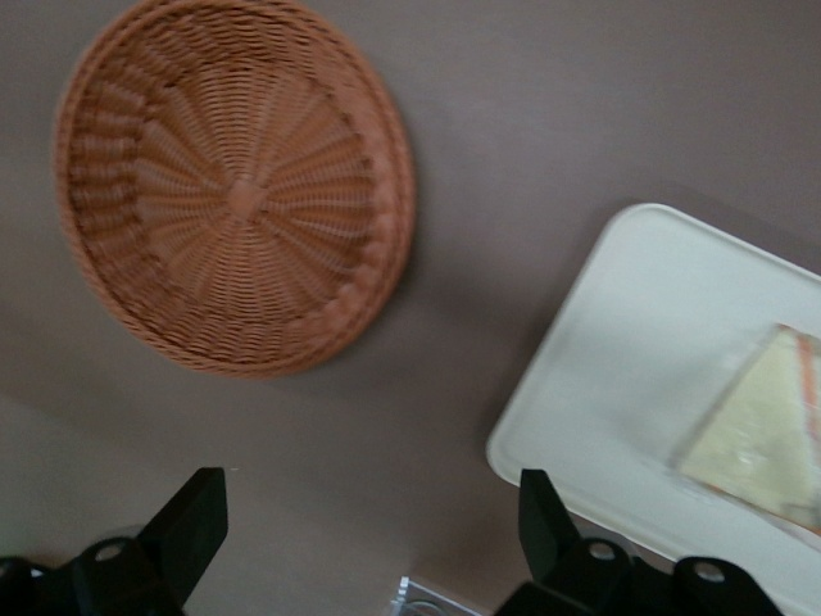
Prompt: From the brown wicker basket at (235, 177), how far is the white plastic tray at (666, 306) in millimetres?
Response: approximately 367 millimeters

